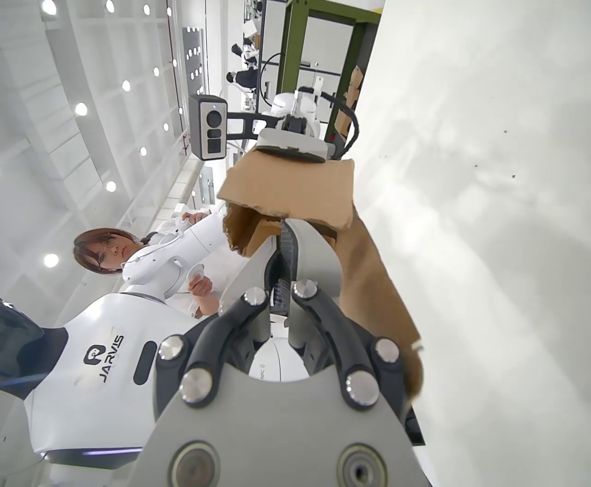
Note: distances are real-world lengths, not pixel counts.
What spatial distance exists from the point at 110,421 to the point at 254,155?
44.0 centimetres

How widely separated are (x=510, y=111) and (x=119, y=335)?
0.62m

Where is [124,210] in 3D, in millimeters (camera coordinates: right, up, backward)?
(-3550, 418, -4515)

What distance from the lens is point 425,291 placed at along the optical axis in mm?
332

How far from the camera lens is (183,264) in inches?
21.94

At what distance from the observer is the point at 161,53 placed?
489.3 centimetres

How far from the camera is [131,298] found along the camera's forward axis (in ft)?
1.42

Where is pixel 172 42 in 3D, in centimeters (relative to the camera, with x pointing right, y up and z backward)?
(-292.2, 460.8, -506.4)

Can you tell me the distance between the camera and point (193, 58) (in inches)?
211.75

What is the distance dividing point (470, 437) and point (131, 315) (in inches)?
21.57

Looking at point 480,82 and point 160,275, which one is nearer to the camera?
point 480,82

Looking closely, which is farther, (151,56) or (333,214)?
(151,56)

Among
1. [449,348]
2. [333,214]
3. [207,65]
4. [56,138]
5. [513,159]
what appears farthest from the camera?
[207,65]

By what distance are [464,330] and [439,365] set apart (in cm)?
7.5

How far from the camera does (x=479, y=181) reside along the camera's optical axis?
0.25 meters

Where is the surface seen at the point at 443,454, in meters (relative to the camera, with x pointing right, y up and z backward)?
(0.209, -0.310, -0.268)

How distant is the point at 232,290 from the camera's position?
9.1cm

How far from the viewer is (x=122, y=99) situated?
4012 mm

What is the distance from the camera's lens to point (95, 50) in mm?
3262

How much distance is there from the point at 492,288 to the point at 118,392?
0.53m

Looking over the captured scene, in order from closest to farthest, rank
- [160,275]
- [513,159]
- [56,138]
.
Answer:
1. [513,159]
2. [160,275]
3. [56,138]

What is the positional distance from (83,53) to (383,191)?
512.7cm

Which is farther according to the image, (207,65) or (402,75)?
(207,65)
